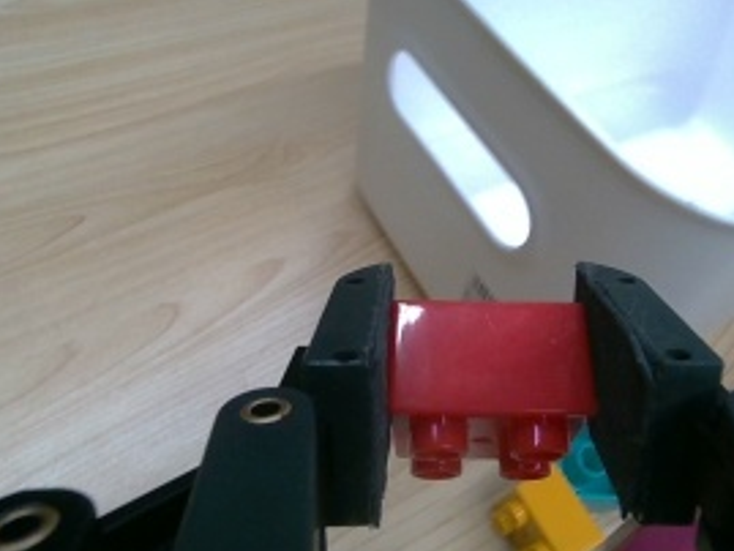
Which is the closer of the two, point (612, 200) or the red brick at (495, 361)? red brick at (495, 361)
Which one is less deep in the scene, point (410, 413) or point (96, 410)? point (410, 413)
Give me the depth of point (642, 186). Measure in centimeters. 13
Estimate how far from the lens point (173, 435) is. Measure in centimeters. 23
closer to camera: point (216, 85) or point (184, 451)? point (184, 451)
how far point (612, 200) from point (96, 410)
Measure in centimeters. 20
